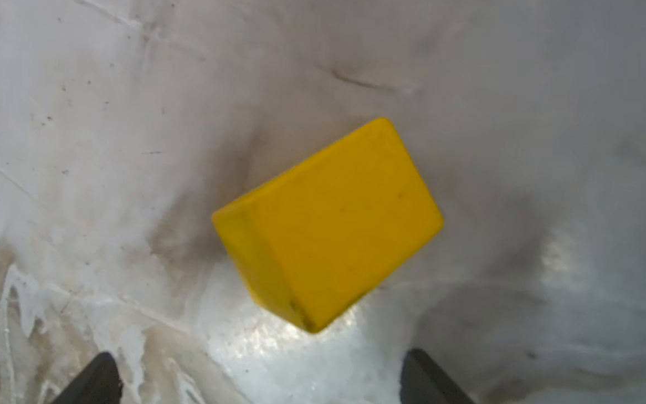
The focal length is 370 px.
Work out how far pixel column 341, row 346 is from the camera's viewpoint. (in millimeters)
Estimated at 112 mm.

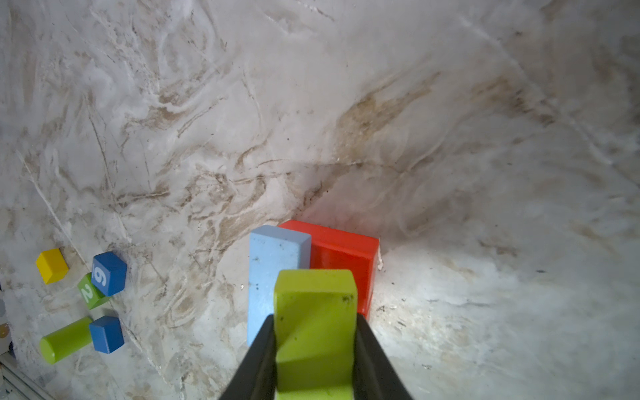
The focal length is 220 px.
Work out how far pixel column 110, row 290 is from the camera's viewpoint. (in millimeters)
Estimated at 227 mm.

